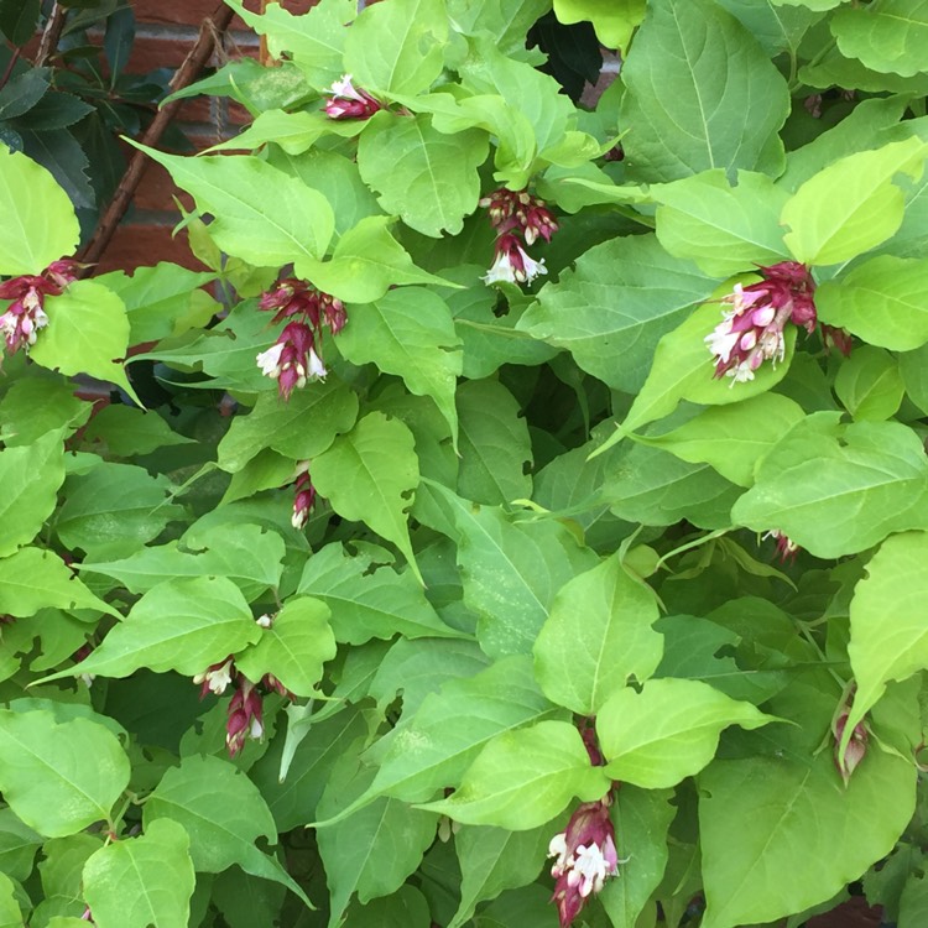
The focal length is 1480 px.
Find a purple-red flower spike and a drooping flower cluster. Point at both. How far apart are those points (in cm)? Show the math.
Purple-red flower spike: at (298, 333), depth ≈ 62.8 cm
Drooping flower cluster: at (241, 697), depth ≈ 63.9 cm
Gap across the image ≈ 15.8 cm
Depth gap = 63.9 - 62.8 = 1.1 cm
Distance = sqrt(gap across the image^2 + depth gap^2) = sqrt(15.8^2 + 1.1^2) = 15.8 cm
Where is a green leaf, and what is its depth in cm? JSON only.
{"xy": [175, 631], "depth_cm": 61.6}
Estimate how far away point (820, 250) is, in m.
0.541
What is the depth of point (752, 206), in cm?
55.9
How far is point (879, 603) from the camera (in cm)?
50.6
